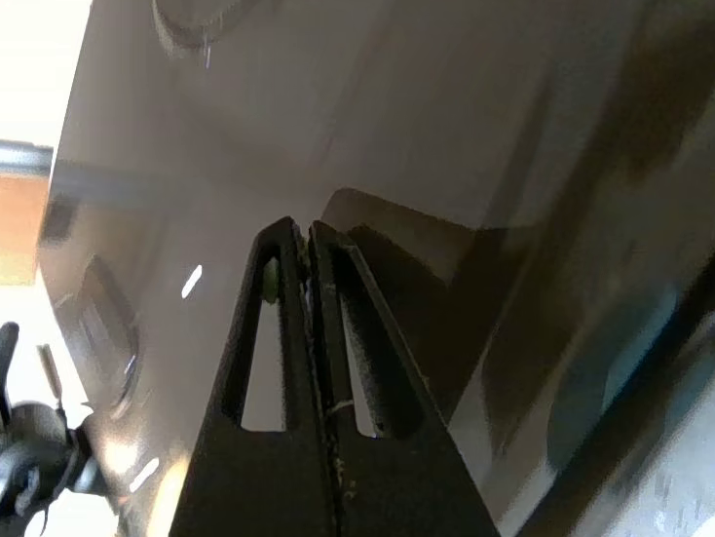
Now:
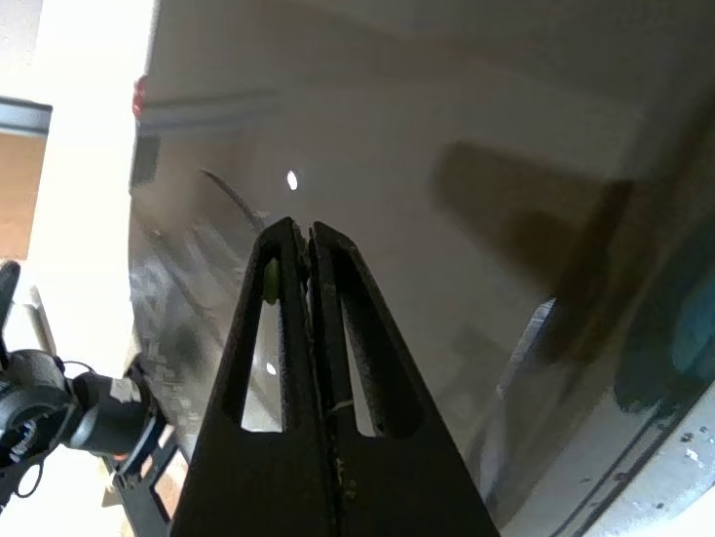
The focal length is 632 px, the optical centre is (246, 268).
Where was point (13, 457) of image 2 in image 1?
[17, 506]
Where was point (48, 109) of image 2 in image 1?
[49, 151]
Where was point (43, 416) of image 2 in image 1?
[45, 466]
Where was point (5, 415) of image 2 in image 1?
[8, 467]
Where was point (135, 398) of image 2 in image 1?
hidden
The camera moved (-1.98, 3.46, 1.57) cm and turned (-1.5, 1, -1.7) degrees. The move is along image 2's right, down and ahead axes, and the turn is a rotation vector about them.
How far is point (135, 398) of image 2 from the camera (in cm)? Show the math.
Match in image 1: hidden, so can't triangulate
Estimated depth: about 68.0 cm
